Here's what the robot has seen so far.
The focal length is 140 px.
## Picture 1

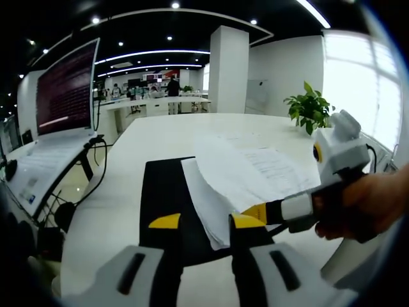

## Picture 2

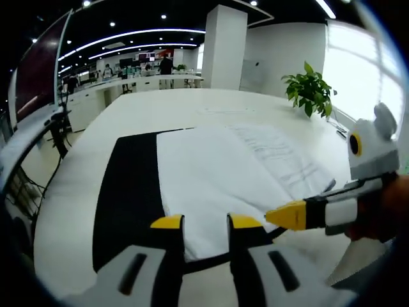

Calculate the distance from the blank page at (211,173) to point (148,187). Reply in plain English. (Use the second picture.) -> As the crow flies, the blank page at (211,173) to point (148,187) is 0.11m.
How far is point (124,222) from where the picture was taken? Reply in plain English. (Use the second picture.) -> In camera coordinates, point (124,222) has a depth of 0.14m.
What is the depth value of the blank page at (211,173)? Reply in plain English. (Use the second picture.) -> The blank page at (211,173) appears at a camera distance of 0.22m.
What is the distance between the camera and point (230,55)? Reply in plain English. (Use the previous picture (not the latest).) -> The range from the camera to point (230,55) is 2.30m.
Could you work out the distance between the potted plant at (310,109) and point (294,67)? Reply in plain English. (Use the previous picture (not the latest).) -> From the potted plant at (310,109) to point (294,67) it is 2.29m.
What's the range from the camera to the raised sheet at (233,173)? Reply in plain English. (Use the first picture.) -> The distance from the camera to the raised sheet at (233,173) is 0.35m.
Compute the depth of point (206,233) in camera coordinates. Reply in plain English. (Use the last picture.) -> In camera coordinates, point (206,233) has a depth of 0.14m.
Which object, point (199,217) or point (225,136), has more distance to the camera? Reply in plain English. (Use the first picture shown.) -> Ranking point (199,217) and point (225,136) by depth, the farther comes out as point (225,136).
